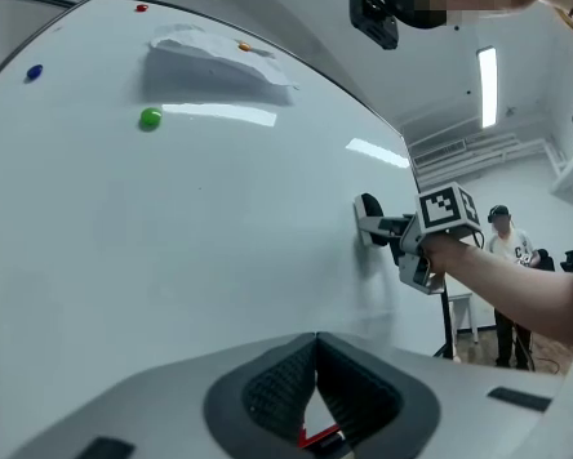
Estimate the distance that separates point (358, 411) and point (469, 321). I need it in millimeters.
around 3500 millimeters
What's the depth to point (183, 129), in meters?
around 0.251 meters
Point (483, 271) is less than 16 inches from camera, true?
yes
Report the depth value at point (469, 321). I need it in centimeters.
around 195.3 centimeters
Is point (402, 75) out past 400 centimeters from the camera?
no
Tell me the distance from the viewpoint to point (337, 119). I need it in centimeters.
around 48.0 centimeters
